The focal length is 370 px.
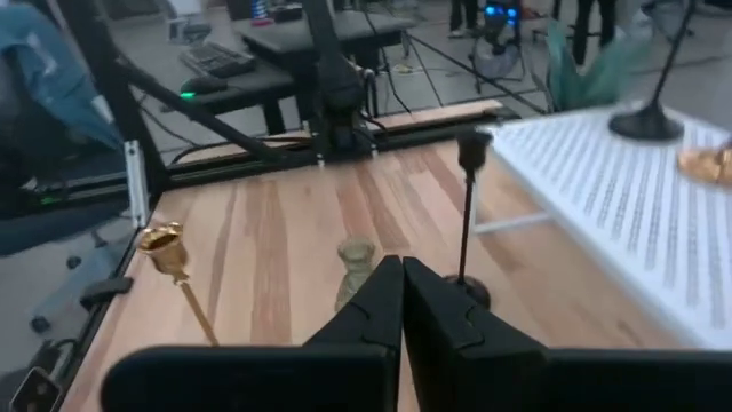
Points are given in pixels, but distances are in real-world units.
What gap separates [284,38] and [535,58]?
12.007 feet

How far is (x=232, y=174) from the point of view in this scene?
71.8 cm

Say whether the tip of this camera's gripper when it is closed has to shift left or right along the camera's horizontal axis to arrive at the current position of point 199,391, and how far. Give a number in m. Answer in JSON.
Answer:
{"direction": "left", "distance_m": 0.026}

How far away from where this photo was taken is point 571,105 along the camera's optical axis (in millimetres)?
497

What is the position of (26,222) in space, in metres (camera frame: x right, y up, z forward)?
(-0.642, -0.029, 0.695)

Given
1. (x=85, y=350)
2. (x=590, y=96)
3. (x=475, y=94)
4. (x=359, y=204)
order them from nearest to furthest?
(x=85, y=350)
(x=590, y=96)
(x=359, y=204)
(x=475, y=94)

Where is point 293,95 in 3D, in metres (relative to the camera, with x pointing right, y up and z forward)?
(-0.209, 0.321, 1.064)

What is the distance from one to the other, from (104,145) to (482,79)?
3191 millimetres

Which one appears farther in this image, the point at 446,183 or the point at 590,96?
the point at 446,183

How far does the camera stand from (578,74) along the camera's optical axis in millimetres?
511

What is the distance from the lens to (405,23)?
1.136 metres

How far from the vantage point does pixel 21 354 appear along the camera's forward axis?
1431 millimetres

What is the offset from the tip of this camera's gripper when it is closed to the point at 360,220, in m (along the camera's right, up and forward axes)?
(-0.019, -0.001, 0.468)

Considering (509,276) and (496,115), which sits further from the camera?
(496,115)

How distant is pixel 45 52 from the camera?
145.7 centimetres

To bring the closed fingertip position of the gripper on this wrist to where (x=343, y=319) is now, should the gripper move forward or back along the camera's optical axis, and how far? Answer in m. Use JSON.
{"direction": "back", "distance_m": 0.042}

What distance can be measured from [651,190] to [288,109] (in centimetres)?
98.1

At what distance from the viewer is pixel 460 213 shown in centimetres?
56.7

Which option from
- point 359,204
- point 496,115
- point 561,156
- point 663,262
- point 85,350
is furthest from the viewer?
point 496,115

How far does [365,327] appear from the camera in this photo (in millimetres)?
63

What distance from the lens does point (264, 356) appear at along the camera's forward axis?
0.114 ft

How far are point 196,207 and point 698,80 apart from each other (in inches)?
158.21

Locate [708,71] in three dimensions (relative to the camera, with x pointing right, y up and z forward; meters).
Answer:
(2.963, 1.176, 3.189)

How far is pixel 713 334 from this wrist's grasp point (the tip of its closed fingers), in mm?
207

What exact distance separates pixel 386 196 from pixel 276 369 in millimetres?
593

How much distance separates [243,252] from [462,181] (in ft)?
1.233
